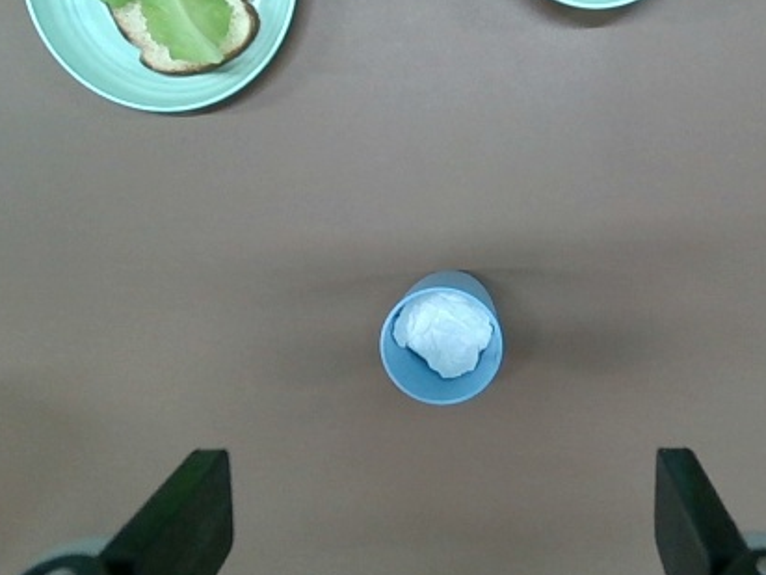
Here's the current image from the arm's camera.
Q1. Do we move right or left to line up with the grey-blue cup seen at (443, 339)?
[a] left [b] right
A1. [a]

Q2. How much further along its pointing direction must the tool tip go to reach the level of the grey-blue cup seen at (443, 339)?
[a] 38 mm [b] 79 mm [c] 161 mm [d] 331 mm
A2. [d]

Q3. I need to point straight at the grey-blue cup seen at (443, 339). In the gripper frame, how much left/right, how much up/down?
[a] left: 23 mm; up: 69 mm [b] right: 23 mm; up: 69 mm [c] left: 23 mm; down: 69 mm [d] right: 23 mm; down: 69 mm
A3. [c]

